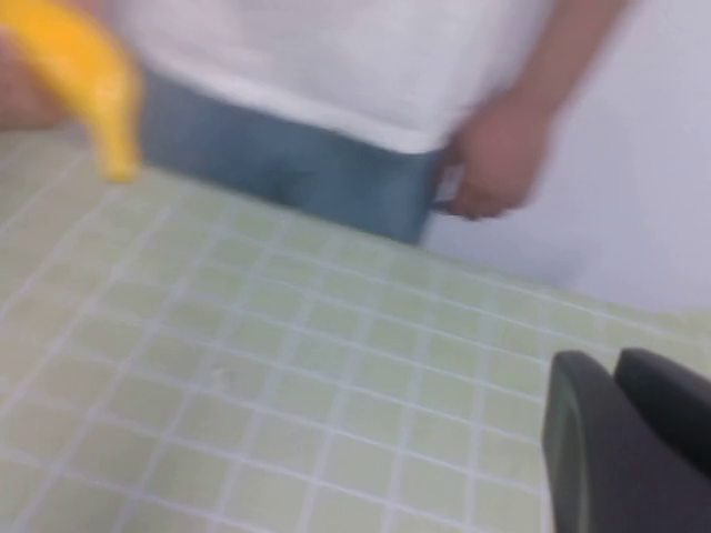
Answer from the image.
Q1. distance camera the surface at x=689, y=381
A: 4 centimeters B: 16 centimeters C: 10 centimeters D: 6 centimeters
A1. C: 10 centimeters

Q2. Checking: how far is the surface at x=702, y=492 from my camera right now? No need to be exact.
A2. 7 centimeters

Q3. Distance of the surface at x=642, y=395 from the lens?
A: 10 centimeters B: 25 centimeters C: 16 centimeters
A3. A: 10 centimeters

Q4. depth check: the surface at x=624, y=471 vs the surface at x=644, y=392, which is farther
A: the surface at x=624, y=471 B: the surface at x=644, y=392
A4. B: the surface at x=644, y=392

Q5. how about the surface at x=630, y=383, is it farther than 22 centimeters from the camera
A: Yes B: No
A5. B: No

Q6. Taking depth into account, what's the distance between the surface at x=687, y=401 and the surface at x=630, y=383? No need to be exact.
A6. 1 centimeter

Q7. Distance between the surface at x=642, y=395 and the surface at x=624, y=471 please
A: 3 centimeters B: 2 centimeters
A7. A: 3 centimeters

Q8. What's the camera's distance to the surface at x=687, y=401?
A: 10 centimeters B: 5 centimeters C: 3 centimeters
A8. A: 10 centimeters

